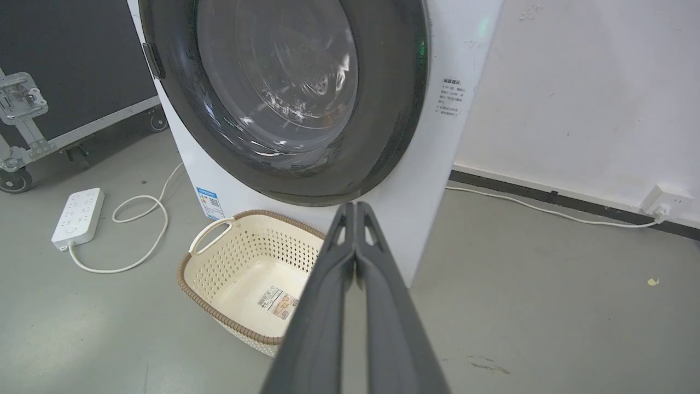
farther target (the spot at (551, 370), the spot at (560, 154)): The spot at (560, 154)
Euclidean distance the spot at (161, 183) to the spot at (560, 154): 135.6 cm
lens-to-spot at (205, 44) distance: 46.3 cm
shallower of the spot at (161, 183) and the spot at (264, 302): The spot at (264, 302)
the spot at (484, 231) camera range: 82.5 cm
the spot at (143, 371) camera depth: 49.5 cm
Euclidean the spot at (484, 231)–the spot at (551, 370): 39.0 cm
